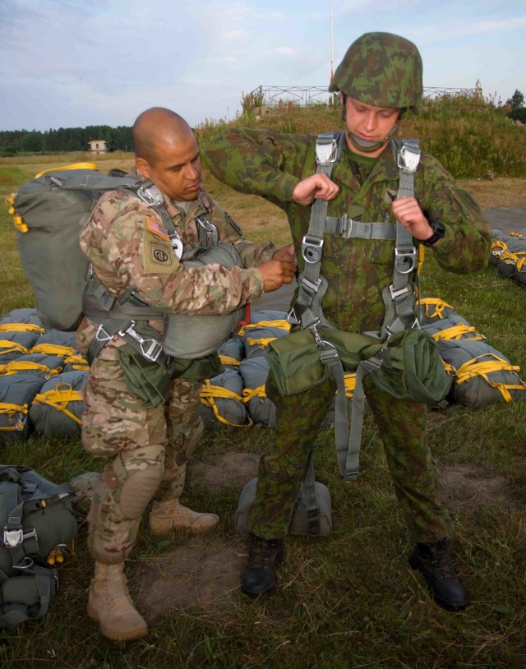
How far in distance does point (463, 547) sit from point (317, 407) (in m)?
1.33

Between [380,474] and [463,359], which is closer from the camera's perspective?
[380,474]

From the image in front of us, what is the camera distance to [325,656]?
277 centimetres

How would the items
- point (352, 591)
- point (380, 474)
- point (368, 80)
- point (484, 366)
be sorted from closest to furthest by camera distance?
point (368, 80), point (352, 591), point (380, 474), point (484, 366)

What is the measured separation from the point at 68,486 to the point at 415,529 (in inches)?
82.4

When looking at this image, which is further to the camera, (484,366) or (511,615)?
(484,366)

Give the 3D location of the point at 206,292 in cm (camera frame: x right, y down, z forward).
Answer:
(-25, -18, 255)

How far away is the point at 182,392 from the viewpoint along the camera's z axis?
127 inches

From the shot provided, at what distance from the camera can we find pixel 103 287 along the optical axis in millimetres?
2732

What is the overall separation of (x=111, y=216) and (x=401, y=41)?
1.53 m

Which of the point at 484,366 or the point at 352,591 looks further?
the point at 484,366

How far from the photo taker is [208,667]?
275 cm

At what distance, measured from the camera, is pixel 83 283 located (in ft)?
9.10

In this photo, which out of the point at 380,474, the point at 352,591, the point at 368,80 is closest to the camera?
the point at 368,80

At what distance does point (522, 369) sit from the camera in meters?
5.64

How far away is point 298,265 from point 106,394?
116 cm

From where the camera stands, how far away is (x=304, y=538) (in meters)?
3.54

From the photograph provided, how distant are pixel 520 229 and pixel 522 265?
4497 mm

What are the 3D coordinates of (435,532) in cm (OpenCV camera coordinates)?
(90, 104, 303)

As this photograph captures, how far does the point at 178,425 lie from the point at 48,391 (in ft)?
6.48

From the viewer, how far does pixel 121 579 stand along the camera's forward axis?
298cm

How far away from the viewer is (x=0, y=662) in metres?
2.79

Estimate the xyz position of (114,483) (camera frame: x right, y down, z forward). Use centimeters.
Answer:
(-72, 72, 281)
